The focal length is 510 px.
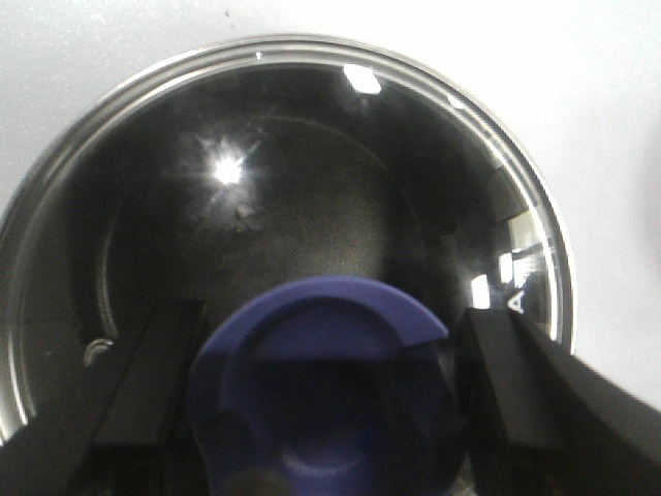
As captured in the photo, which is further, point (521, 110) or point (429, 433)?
point (521, 110)

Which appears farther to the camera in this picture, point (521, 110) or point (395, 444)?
point (521, 110)

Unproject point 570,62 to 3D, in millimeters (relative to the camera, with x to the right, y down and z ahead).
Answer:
(116, -79, 248)

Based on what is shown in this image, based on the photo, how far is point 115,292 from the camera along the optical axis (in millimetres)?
205

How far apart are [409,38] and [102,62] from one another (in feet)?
0.43

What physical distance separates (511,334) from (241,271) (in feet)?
0.46

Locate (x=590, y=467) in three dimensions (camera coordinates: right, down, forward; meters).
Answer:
(0.037, 0.035, 0.073)

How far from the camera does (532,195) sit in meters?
0.21

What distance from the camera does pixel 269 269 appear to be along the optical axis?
0.22 meters

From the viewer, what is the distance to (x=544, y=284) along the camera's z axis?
0.21 metres

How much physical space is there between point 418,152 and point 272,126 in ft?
0.20

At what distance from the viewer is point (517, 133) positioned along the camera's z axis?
24.7 cm

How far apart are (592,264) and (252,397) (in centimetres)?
22.5

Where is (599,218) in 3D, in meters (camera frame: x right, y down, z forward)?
(0.138, -0.003, 0.263)

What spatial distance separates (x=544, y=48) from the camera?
0.804 ft

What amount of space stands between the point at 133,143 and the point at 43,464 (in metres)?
0.14

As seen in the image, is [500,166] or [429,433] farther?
[500,166]

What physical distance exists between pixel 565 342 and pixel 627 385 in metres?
0.09

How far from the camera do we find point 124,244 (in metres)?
0.20

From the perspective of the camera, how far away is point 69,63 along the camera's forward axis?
0.20 meters

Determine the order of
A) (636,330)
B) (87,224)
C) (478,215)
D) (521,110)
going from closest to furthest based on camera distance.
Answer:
(87,224), (478,215), (521,110), (636,330)

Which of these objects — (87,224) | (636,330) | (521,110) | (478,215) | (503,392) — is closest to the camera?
(503,392)

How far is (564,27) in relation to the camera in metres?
0.25
